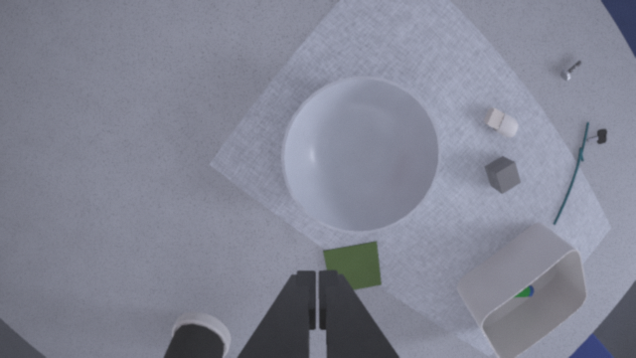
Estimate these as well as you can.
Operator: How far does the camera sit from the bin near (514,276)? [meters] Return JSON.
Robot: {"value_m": 0.356}
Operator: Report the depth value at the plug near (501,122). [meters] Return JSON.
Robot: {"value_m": 0.341}
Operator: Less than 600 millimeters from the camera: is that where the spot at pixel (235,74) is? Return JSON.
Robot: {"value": true}
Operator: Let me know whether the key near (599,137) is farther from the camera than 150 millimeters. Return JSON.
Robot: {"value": true}
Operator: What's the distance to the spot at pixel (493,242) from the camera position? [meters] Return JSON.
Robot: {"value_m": 0.406}
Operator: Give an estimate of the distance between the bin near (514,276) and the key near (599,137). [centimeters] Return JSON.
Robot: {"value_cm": 25.2}
